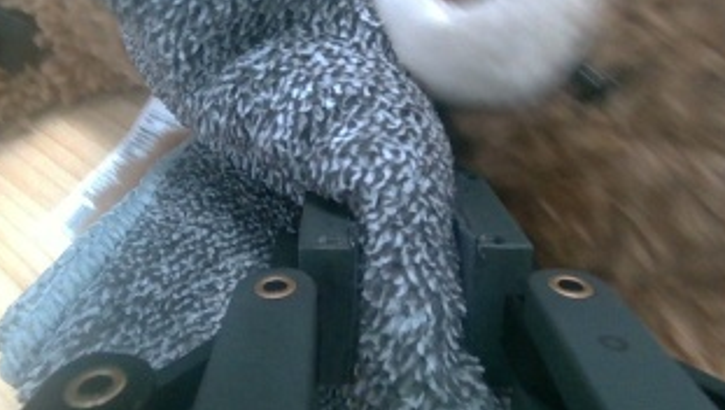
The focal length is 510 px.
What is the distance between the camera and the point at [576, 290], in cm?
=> 7.4
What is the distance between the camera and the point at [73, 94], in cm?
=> 19.9
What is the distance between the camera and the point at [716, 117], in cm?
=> 9.1
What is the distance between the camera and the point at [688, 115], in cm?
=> 9.3
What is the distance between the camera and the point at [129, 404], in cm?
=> 5.5
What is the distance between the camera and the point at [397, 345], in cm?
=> 7.4
